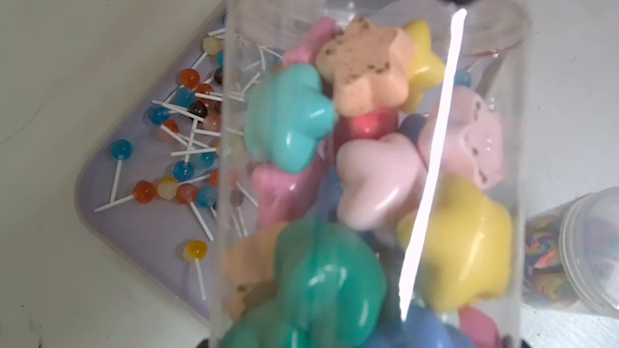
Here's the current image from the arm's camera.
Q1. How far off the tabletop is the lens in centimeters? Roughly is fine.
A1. 30

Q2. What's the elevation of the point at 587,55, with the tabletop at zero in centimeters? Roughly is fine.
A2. 0

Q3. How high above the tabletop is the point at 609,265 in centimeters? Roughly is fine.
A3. 12

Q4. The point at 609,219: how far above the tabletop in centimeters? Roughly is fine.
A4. 12

